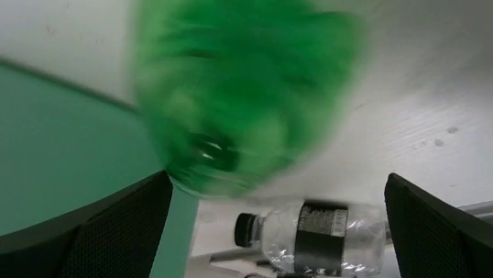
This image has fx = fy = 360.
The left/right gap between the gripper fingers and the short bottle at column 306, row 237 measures 1.7 cm to the right.
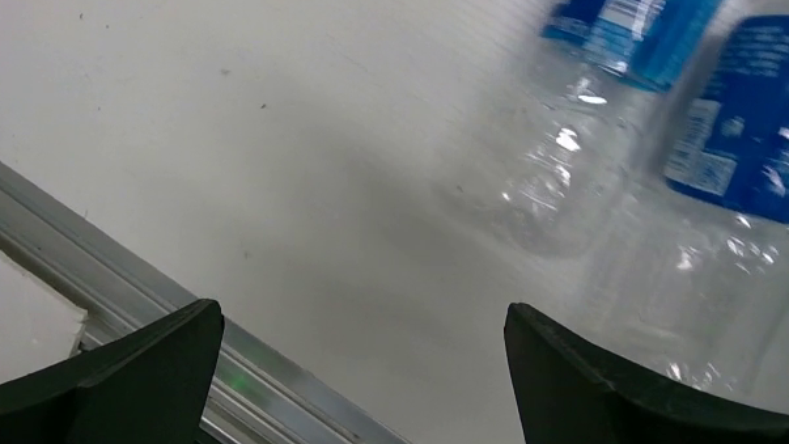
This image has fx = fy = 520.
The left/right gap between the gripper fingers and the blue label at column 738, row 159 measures 13.9 cm to the right.
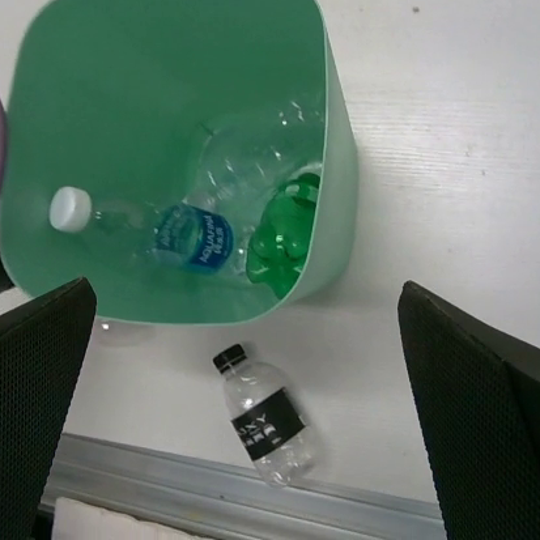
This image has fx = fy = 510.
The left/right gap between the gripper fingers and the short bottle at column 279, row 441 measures 1.8 cm to the right.
